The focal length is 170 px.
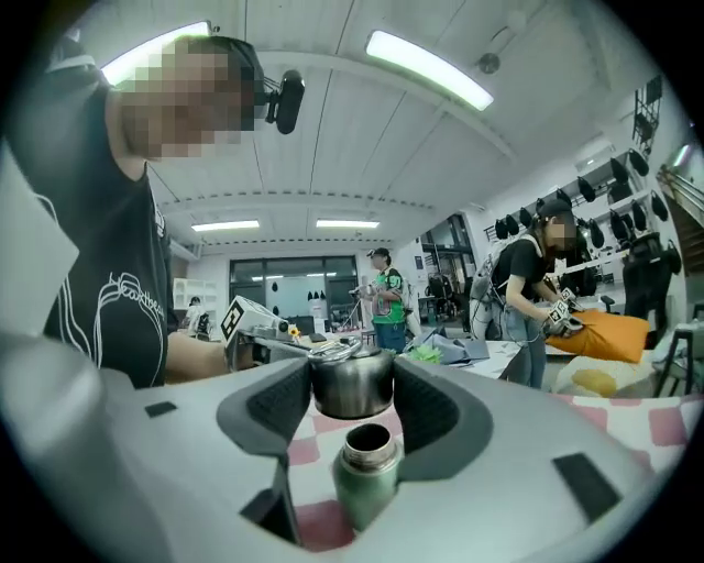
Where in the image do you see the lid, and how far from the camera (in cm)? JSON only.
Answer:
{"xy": [352, 383], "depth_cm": 9.0}

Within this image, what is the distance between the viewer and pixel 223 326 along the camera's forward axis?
0.730ft

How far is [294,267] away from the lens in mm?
4361

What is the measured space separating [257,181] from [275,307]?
302.5cm

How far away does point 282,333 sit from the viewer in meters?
0.245

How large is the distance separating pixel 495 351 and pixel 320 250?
4.173m

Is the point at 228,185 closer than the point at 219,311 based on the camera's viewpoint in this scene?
Yes

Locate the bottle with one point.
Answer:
[366, 475]

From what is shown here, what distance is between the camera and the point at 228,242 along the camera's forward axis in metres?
3.540

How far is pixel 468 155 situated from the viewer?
175.7cm

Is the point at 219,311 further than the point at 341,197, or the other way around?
the point at 219,311

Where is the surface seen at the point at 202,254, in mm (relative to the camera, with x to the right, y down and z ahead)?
(-3953, -653, 3539)

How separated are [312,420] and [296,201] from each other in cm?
270.5

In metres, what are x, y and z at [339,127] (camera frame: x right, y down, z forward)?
(-0.127, -1.625, 1.403)

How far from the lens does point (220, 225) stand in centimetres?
228.9

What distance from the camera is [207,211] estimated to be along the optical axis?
2078 millimetres

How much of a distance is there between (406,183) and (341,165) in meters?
1.116

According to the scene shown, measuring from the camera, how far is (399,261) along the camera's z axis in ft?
16.101

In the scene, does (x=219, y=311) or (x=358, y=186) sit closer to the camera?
(x=358, y=186)
